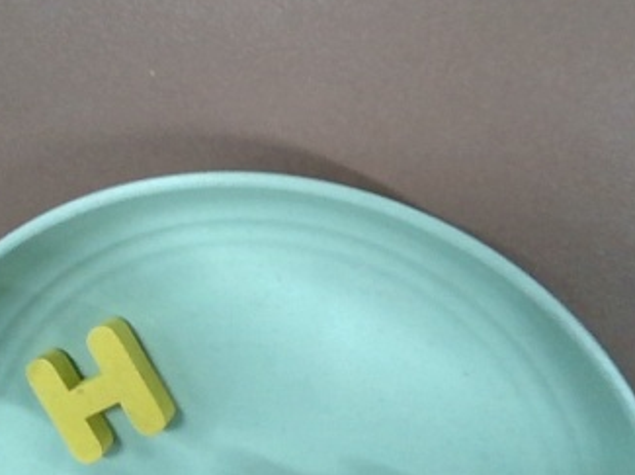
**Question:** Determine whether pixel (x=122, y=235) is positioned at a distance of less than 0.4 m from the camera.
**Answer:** yes

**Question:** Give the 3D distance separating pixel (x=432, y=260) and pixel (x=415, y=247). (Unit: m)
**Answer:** 0.006

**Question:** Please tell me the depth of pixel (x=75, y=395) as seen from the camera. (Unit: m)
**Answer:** 0.190

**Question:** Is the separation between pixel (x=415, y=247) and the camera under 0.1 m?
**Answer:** no

